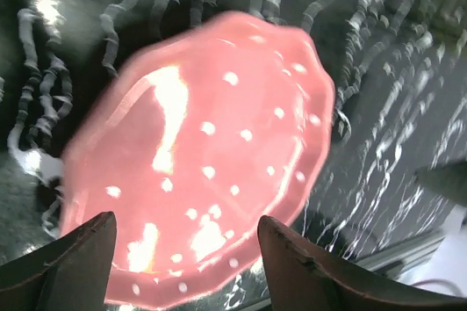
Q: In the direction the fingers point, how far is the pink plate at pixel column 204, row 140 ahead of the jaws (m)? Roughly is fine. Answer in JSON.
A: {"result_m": 0.07}
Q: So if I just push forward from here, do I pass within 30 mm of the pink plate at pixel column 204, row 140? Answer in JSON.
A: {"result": true}
